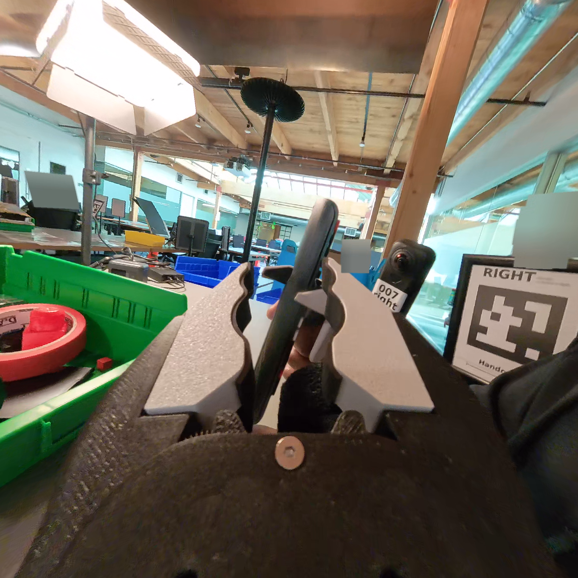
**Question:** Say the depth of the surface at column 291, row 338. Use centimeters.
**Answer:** 17.4 cm.

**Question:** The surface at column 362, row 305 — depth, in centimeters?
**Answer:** 9.6 cm.

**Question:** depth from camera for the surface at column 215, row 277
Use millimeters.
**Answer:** 1110 mm.

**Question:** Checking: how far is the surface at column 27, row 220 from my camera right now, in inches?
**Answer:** 66.2 in.

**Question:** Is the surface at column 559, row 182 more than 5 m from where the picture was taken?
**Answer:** No.

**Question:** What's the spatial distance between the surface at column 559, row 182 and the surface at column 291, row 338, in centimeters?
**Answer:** 381.5 cm.

